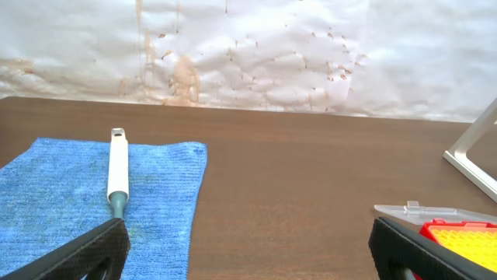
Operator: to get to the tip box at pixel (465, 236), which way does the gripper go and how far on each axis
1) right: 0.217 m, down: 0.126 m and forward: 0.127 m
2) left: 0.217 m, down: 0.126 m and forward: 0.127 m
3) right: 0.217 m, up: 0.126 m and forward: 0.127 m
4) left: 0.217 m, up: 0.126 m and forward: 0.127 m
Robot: 1)
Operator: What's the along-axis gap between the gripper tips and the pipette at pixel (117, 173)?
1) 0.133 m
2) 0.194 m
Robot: 2)
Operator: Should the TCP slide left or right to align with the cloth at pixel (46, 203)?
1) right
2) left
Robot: 2)
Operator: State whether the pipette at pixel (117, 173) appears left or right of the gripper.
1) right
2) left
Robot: 2)
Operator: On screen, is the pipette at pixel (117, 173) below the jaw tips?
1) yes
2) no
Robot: 2)
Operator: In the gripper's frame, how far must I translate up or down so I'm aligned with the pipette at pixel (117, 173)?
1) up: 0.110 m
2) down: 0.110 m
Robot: 2)
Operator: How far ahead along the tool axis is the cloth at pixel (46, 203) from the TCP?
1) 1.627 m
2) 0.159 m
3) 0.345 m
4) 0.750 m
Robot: 2)
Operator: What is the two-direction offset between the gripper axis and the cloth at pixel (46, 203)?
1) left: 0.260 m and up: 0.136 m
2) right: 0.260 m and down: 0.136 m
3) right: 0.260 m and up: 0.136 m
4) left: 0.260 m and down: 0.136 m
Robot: 4)
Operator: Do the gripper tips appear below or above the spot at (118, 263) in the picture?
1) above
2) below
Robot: 1)
